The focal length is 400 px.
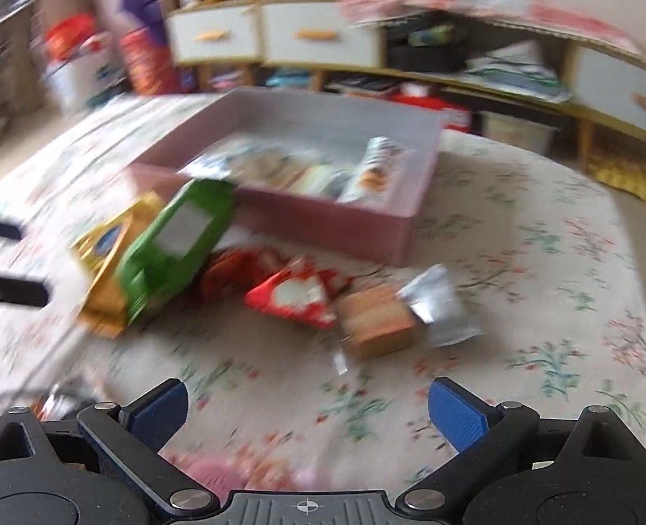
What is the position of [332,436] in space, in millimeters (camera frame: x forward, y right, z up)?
(190, 5, -88)

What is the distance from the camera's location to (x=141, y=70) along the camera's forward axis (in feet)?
4.602

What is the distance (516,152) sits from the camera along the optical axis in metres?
0.409

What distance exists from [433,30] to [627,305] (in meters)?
0.896

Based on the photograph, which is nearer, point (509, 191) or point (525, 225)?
point (525, 225)

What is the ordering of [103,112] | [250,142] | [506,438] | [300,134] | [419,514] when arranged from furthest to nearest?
1. [103,112]
2. [300,134]
3. [250,142]
4. [506,438]
5. [419,514]

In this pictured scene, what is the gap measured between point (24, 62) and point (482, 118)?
97.68 inches

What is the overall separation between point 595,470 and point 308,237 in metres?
0.255

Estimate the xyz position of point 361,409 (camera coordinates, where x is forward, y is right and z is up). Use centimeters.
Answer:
(20.2, 2.1, -7.7)

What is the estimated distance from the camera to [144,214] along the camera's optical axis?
0.963 ft

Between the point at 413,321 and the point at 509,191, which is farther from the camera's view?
the point at 509,191

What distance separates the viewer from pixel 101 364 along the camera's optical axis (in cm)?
22.4

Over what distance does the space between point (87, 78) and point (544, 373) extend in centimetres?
203.0

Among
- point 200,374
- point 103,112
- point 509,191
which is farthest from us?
point 103,112

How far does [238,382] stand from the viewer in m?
0.216

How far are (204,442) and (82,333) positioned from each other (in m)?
0.128

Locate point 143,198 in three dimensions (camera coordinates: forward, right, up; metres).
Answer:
(0.315, -0.152, 0.056)

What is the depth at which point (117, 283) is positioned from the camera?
0.805ft

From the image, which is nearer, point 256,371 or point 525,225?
point 256,371

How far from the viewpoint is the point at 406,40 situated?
94.4cm

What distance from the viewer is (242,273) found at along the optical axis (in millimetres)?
246

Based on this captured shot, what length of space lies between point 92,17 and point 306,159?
208.2cm

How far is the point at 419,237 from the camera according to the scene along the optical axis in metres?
0.302
